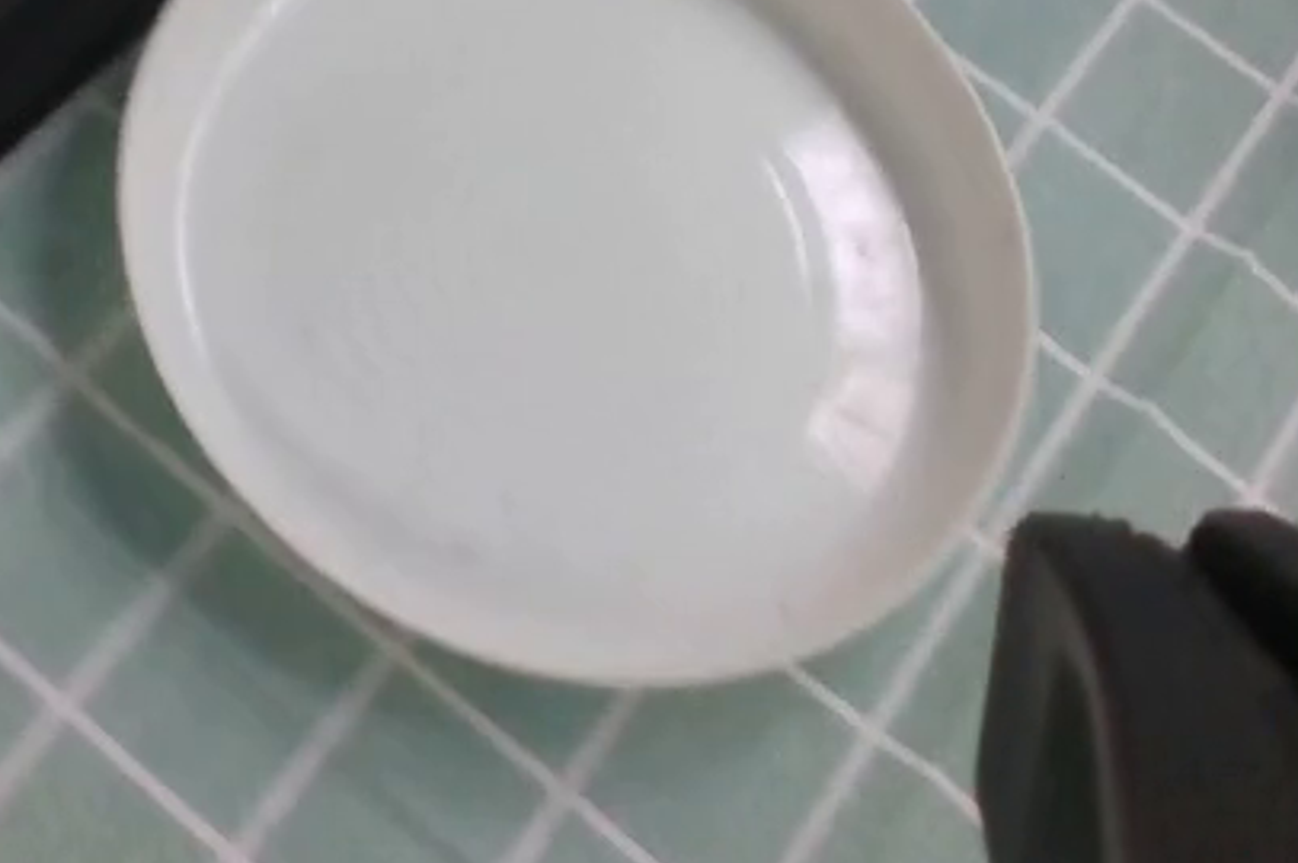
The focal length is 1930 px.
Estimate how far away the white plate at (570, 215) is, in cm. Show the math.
Actual size ≈ 18.7 cm
Edge pixels: (167, 9), (978, 496)
Size in the image = √((978 - 167)² + (496 - 9)²) = 946 px
Depth = focal length · actual size / size in the image = 1930 · 18.7 / 946 = 38.2 cm
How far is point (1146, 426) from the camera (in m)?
0.400
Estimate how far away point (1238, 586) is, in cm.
10.2
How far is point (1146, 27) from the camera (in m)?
0.445
